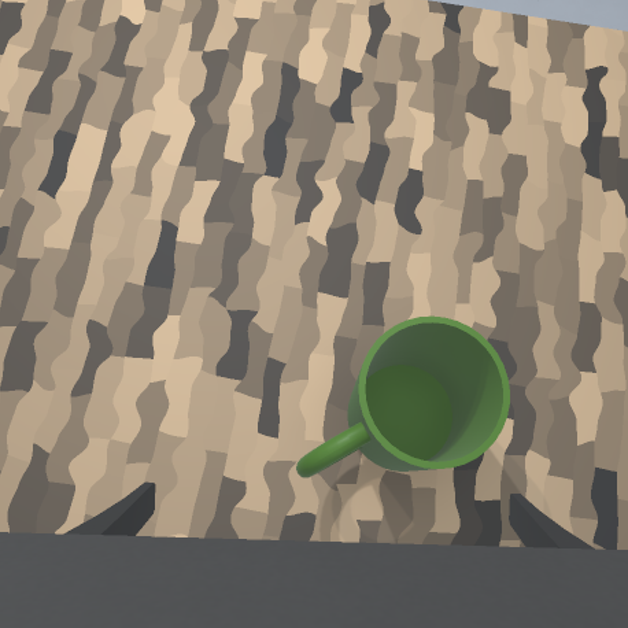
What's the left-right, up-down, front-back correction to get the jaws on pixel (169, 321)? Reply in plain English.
Estimate: 10.6 centimeters to the left, 3.3 centimeters up and 22.6 centimeters forward.

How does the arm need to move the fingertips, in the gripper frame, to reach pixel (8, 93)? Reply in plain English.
23.1 centimeters to the left, 19.0 centimeters up and 27.2 centimeters forward from the fingertips.

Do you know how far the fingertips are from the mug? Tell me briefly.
About 21.8 centimeters.

